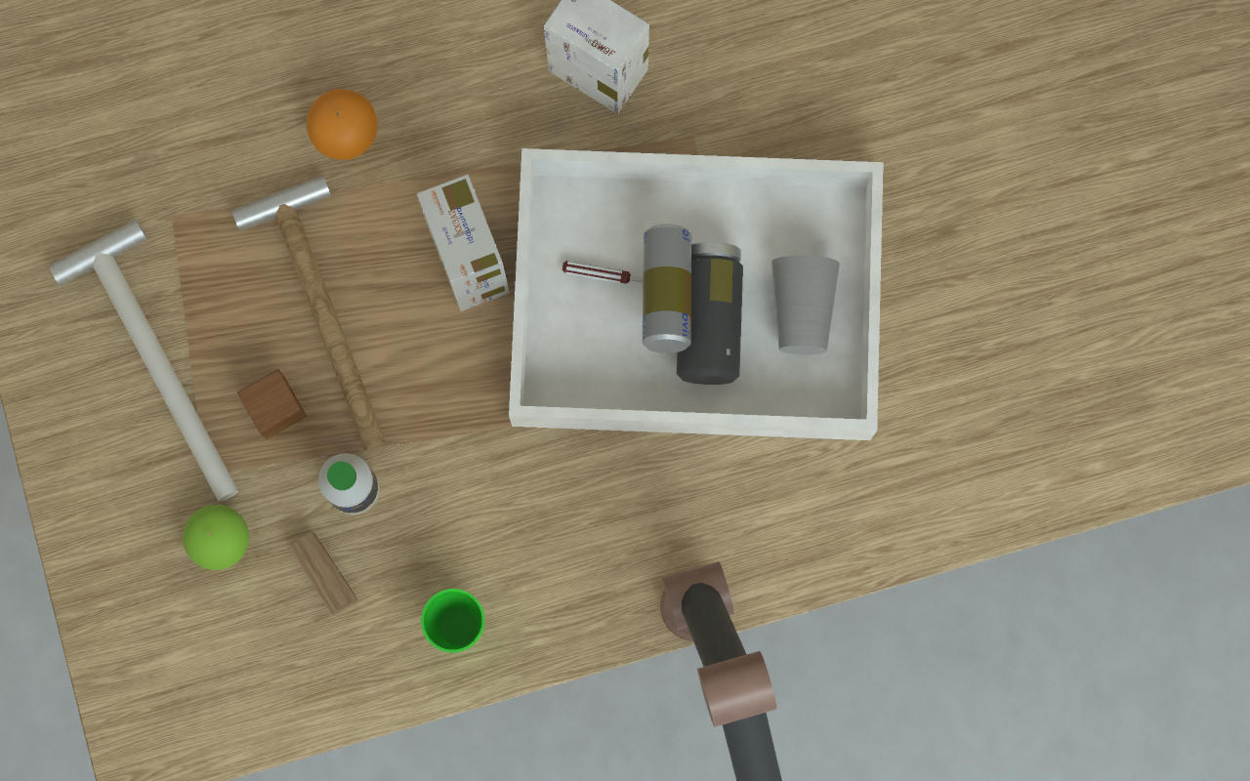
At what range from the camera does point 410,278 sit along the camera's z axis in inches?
106.66

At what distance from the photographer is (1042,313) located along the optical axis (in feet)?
8.871

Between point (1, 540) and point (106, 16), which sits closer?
point (106, 16)

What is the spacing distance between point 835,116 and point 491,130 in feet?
1.289

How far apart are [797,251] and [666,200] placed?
15.9 cm

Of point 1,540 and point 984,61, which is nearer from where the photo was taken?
point 984,61

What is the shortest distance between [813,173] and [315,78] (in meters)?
0.582

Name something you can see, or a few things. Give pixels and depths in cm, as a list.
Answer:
- hammer (146, 344): 267.3 cm
- bottle (349, 483): 255.4 cm

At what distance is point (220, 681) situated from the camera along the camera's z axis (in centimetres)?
263.6

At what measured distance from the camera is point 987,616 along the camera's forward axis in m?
3.348

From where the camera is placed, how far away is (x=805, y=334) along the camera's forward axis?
2.628 m

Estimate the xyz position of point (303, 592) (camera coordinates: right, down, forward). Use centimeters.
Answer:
(-35.5, 22.3, 265.2)

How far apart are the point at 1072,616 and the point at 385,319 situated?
117.2 centimetres

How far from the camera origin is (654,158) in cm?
265.5

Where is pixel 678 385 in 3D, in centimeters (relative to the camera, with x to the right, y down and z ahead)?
(6.0, -0.6, 268.5)

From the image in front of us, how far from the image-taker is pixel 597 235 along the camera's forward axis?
2.714 meters

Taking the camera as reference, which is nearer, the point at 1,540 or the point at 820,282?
the point at 820,282

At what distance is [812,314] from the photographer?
2.630 meters
